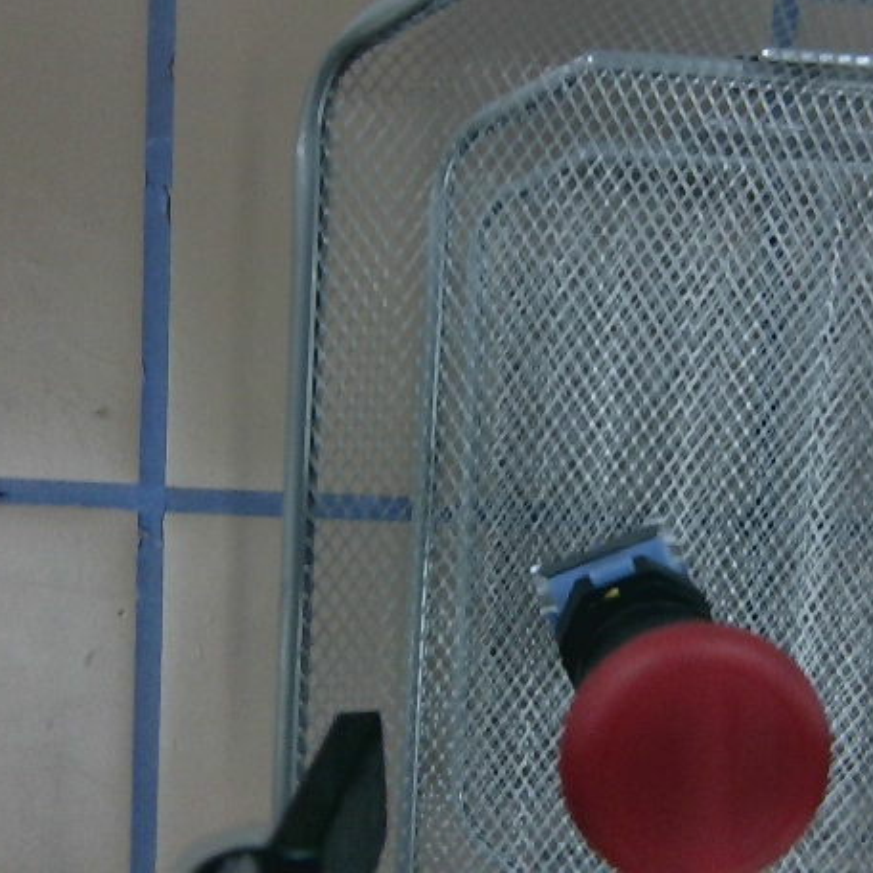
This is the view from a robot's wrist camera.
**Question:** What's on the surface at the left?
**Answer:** A grid of tape lines

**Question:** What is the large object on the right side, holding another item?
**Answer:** A wire mesh basket

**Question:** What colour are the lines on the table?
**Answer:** The lines are blue.

